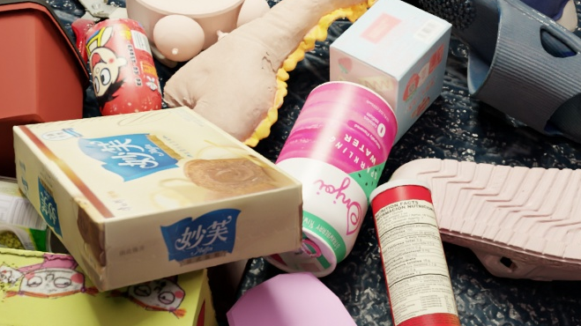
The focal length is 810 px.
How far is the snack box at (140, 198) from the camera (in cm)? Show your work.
Opposite edges: (39, 213), (299, 182)
Real size: about 20.1 cm
Size in pixels = sqrt((299 - 39)^2 + (213 - 182)^2) = 262 px
Distance = focal length * real size / size in pixels = 810 * 20.1 / 262 = 62.1 cm
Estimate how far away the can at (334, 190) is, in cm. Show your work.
Opposite edges: (361, 85), (288, 272)
Real size: about 17.4 cm
Size in pixels = sqrt((361 - 288)^2 + (272 - 85)^2) = 201 px
Distance = focal length * real size / size in pixels = 810 * 17.4 / 201 = 70.1 cm
